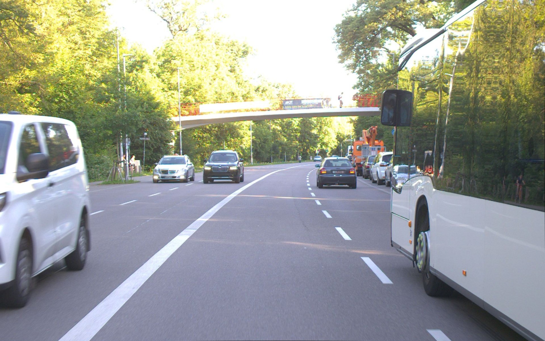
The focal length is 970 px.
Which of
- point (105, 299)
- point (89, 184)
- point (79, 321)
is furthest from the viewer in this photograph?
point (89, 184)

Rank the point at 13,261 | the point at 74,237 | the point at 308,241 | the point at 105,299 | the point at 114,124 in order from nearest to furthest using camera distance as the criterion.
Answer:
the point at 13,261 → the point at 105,299 → the point at 74,237 → the point at 308,241 → the point at 114,124

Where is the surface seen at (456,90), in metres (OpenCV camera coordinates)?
(2.07, -0.85, 10.83)

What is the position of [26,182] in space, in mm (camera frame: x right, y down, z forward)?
(-2521, 155, 10039)

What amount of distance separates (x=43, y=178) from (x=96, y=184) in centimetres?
263

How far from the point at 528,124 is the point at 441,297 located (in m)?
3.07

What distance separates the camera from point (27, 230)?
384 inches

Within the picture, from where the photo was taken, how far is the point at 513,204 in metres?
6.94

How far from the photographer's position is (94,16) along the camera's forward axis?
72.1 metres

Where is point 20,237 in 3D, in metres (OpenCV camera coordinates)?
(-2.50, 0.70, 9.71)

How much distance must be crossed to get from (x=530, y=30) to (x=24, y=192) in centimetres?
542

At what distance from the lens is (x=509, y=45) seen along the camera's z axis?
7.27 metres

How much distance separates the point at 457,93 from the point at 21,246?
4.51 metres

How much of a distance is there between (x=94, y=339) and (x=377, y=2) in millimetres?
68655

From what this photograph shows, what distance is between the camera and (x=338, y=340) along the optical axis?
805 cm

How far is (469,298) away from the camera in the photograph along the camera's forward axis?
9.54m

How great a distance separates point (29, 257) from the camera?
31.9ft

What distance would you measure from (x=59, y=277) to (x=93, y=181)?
2.27m

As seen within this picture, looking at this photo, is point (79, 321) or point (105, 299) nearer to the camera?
point (79, 321)

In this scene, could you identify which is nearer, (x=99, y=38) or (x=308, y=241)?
(x=308, y=241)

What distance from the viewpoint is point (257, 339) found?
8.05 meters

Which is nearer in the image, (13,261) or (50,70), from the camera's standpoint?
(13,261)

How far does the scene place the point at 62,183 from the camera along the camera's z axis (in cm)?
1103
